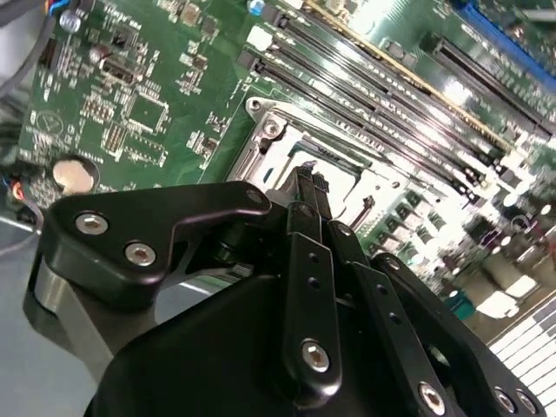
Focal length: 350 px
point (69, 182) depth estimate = 7 in
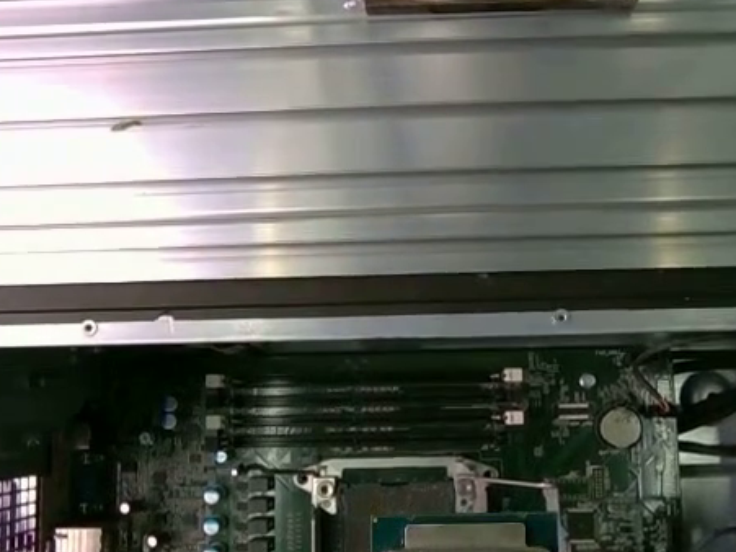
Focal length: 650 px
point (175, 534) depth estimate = 13 in
